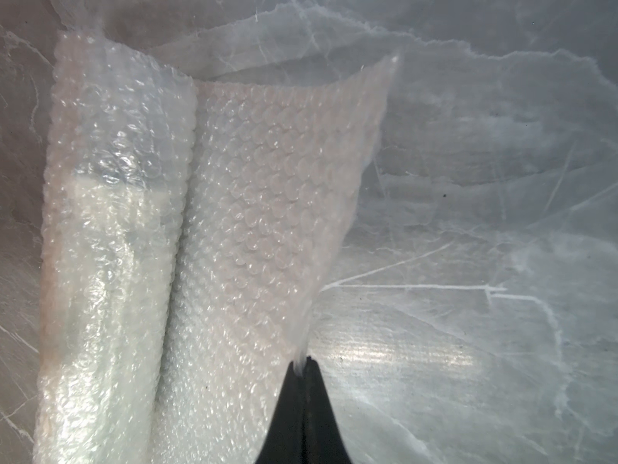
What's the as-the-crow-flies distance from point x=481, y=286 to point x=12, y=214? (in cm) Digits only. 37.7
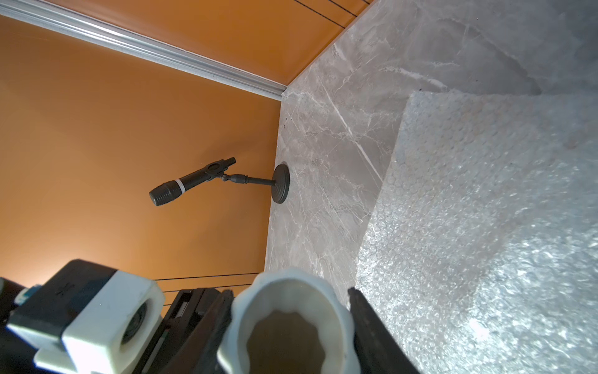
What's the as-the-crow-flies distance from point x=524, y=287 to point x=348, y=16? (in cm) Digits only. 50.5
